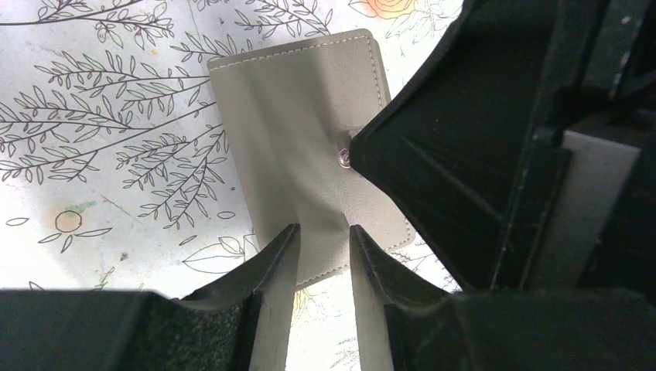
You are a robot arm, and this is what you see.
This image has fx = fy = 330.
the grey card holder located at x=302, y=93 lateral offset relative to the gripper = 1 cm left
end effector advance needed to reach the grey card holder located at x=302, y=93 = 4 cm
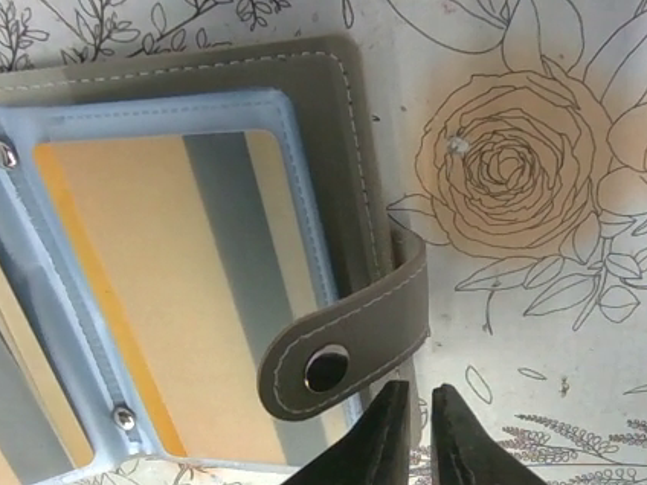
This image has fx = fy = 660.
the card holder located at x=167, y=310 lateral offset relative to the gripper = 6 cm left
